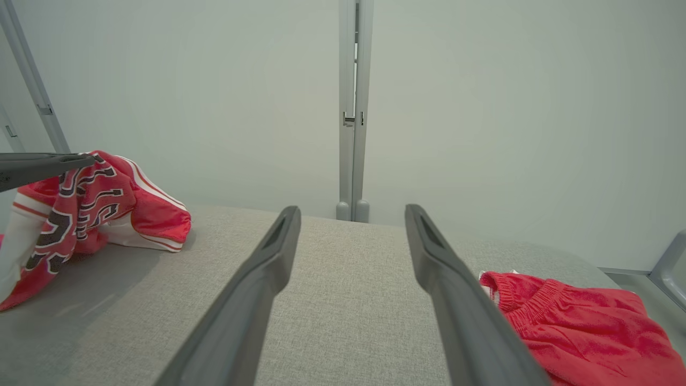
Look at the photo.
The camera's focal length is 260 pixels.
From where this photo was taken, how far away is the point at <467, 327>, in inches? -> 2.4 inches
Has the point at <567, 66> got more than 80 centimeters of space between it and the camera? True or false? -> False
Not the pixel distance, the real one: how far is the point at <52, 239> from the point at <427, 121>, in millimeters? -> 675 millimeters
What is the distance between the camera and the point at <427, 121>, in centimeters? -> 64.8 centimeters
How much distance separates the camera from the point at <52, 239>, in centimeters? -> 24.4 centimeters
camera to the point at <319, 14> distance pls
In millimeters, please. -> 581 millimeters
